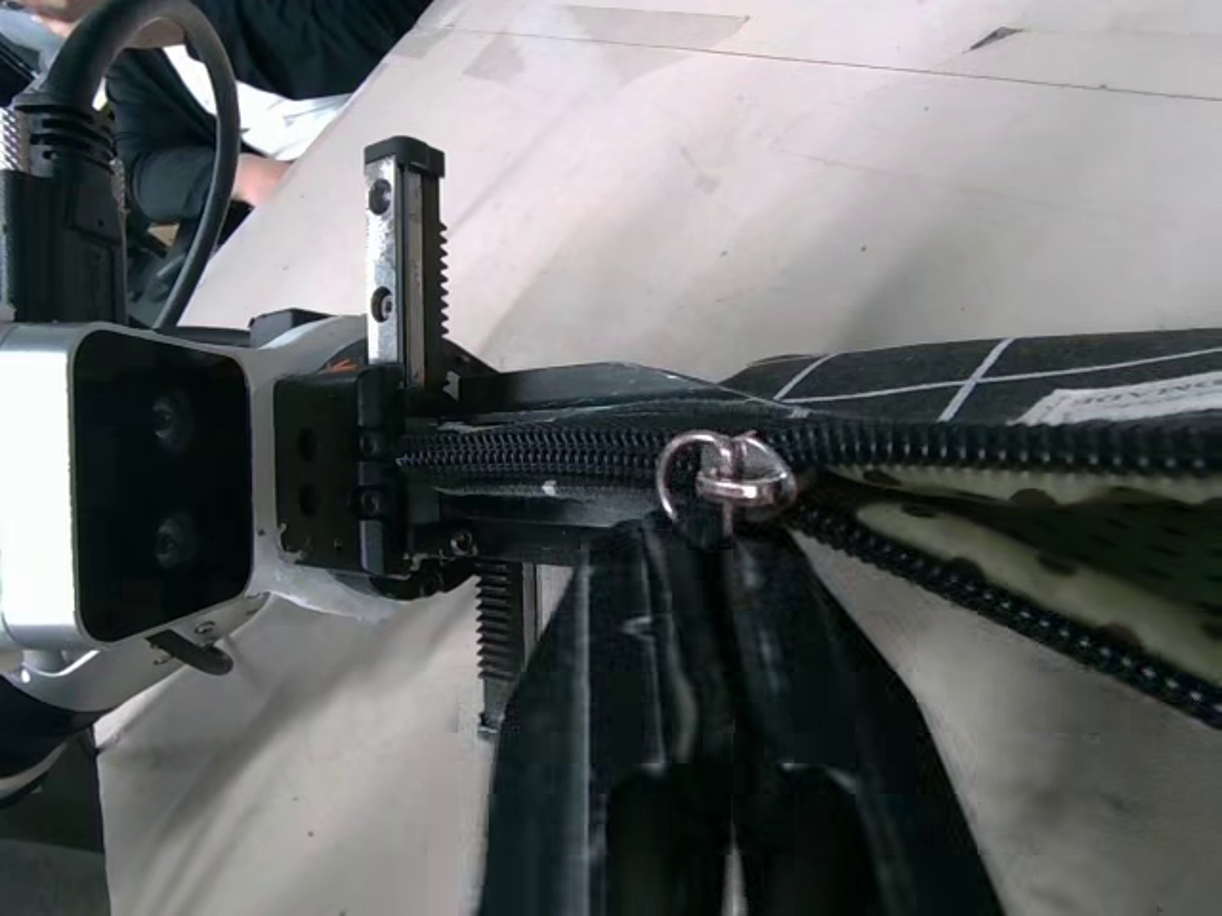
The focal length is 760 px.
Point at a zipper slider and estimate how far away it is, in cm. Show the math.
Position in the image: (745, 476)
Edge pixels: (655, 481), (796, 487)
Size in pixels = √((796 − 655)² + (487 − 481)²) = 141 px
Physical size ≈ 1.6 cm
Depth = focal length × physical size ÷ size in pixels = 760 × 1.6 ÷ 141 = 8.6 cm
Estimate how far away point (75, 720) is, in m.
0.24
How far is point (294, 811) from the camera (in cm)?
23.2
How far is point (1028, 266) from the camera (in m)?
0.18
